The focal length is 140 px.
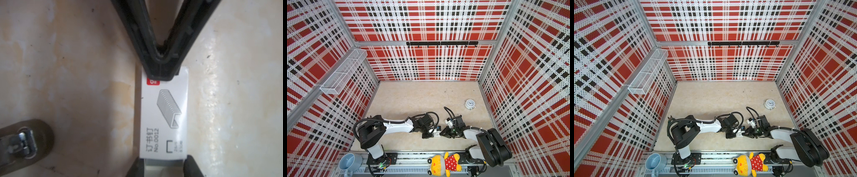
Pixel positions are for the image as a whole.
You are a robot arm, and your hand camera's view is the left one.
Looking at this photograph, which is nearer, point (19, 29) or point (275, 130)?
point (275, 130)

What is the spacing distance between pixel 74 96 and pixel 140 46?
0.065 meters

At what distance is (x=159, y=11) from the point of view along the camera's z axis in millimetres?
105

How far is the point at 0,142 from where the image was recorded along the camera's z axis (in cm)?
9.5

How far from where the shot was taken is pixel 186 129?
85mm

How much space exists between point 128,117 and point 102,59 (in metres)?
0.044

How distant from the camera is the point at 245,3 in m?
0.097

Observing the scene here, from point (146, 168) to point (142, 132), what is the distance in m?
0.021

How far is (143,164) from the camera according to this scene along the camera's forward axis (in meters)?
0.090

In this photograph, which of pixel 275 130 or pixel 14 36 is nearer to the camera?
pixel 275 130

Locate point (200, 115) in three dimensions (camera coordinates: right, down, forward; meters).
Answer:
(0.044, 0.019, 0.100)

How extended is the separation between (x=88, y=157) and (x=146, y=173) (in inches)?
1.76

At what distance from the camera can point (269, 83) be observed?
94 millimetres

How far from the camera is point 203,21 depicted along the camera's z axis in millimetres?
59

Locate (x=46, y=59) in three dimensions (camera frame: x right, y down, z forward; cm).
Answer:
(-6.7, -2.0, 11.5)

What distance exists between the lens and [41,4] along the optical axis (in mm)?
116
